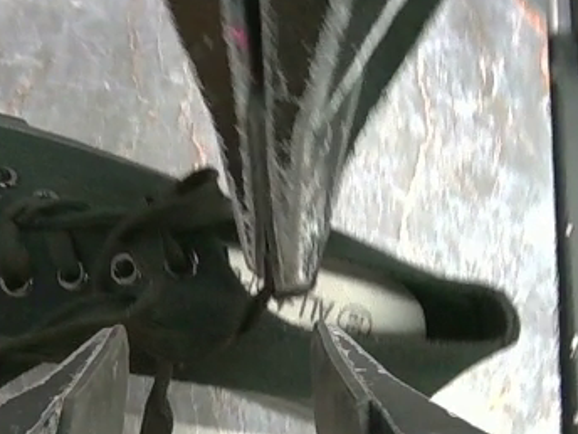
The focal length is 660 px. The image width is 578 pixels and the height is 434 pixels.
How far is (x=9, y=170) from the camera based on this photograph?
0.21m

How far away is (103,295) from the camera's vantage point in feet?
0.62

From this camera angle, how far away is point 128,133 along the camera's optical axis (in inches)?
10.62

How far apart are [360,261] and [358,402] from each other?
0.12 m

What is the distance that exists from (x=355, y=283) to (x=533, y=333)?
9.5cm

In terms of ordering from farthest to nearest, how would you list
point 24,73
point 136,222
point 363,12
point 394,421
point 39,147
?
point 24,73 → point 39,147 → point 136,222 → point 363,12 → point 394,421

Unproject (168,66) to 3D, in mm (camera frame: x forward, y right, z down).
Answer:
(289, -53, -66)

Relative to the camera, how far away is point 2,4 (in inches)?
10.91

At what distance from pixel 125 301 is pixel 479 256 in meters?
0.17

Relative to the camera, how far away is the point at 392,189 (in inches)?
11.68

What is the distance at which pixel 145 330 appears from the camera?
0.612ft

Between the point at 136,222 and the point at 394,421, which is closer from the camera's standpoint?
the point at 394,421

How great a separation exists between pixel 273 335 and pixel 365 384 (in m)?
0.08

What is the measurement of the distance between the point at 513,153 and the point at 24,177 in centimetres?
22.5

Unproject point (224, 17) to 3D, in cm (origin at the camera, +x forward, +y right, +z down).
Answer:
(10.9, -1.1, -3.2)

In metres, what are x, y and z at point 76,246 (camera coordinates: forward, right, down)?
(0.192, -0.064, 0.009)

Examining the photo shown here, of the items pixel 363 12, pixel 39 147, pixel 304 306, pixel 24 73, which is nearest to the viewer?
pixel 363 12

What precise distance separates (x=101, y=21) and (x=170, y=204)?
14.7 centimetres

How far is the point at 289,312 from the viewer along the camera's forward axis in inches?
9.42

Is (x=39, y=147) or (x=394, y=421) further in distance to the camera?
(x=39, y=147)

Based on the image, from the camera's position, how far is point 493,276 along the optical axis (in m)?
0.29

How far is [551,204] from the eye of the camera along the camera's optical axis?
319 millimetres

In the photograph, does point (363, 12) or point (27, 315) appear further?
point (27, 315)
